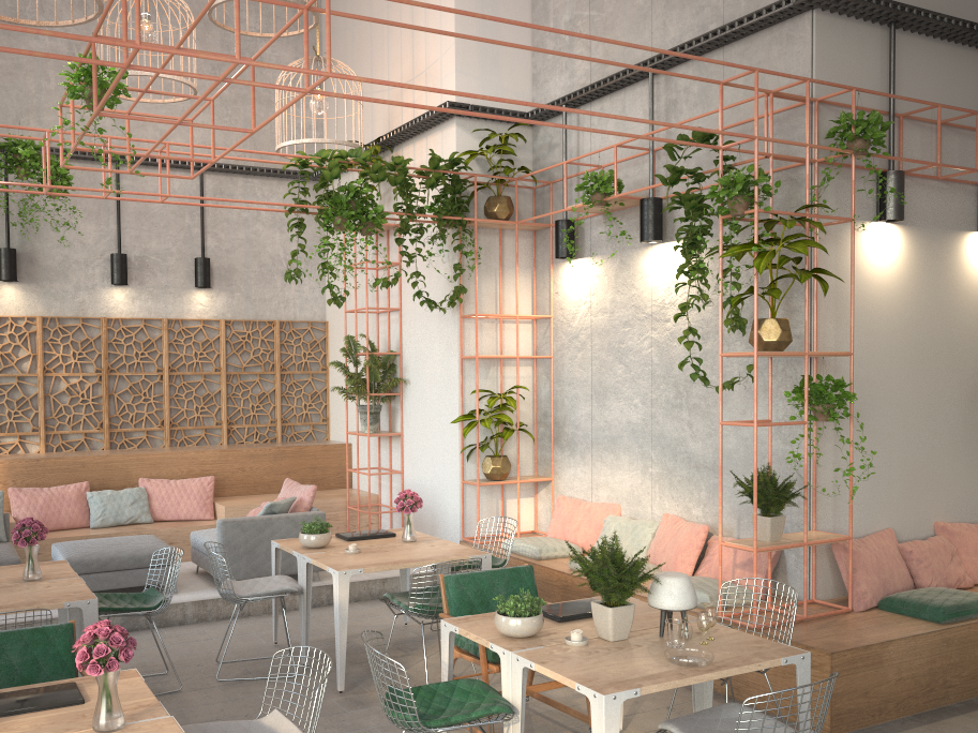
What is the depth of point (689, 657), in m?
4.261
